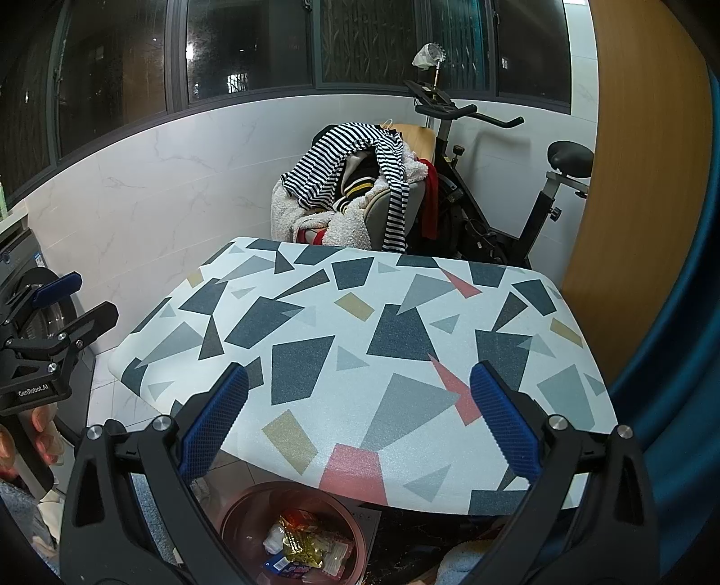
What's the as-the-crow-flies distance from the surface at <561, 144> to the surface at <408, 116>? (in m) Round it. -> 0.96 meters
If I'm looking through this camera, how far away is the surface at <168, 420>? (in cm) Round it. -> 6 centimeters
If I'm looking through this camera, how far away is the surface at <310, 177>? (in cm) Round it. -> 103 centimeters
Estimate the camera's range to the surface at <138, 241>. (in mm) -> 968 millimeters
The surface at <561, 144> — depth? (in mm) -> 685 millimeters
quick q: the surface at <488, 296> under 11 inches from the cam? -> No
